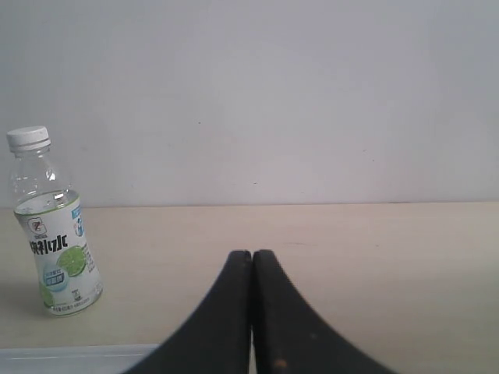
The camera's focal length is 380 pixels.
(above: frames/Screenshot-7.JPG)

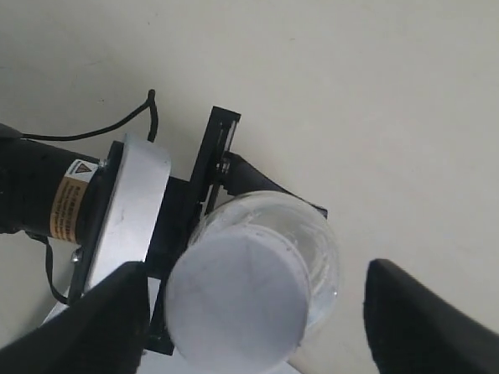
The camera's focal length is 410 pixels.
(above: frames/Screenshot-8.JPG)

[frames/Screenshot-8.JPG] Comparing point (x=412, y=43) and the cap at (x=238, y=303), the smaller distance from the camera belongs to the cap at (x=238, y=303).
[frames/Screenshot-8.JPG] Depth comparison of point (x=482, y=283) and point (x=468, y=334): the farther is point (x=482, y=283).
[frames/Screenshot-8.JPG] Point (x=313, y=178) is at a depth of 0.349 meters.
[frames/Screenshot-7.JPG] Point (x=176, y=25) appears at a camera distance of 0.636 meters.
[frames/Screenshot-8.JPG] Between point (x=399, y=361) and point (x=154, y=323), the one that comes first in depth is point (x=399, y=361).
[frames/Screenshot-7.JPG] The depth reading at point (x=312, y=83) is 0.656 meters.
